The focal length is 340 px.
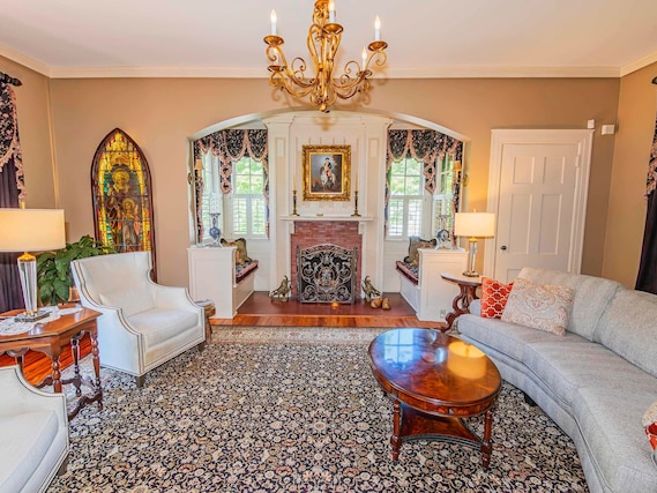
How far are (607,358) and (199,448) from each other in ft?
8.71

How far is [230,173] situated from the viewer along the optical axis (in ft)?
18.4

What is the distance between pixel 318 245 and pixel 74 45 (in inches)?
148

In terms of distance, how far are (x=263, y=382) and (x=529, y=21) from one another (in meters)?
3.76

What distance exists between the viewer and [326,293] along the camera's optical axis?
528cm

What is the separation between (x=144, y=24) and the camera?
9.61 feet

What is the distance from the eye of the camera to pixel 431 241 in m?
5.63

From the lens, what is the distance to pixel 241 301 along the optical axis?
5.10m

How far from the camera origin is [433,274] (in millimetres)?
4244

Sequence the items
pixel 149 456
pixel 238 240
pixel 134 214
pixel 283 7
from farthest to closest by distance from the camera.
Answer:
pixel 238 240
pixel 134 214
pixel 283 7
pixel 149 456

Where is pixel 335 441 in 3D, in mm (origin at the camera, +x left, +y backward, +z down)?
(-42, -2097, 1210)

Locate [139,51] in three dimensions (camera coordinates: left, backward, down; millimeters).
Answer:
(1967, -3475, -2026)

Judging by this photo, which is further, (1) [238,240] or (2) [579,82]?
(1) [238,240]

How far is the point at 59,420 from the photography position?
1.71m

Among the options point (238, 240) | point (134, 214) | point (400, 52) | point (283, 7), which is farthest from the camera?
point (238, 240)

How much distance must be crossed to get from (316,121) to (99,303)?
12.8ft

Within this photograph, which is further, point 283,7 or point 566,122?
point 566,122

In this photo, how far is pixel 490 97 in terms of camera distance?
3.98 m

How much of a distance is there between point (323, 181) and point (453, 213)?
80.2 inches

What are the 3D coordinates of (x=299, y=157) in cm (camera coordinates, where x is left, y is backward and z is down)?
(47, -542, -143)

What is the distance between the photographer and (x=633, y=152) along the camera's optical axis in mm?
3721

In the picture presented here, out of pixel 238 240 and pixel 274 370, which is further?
pixel 238 240

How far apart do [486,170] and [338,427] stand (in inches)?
132
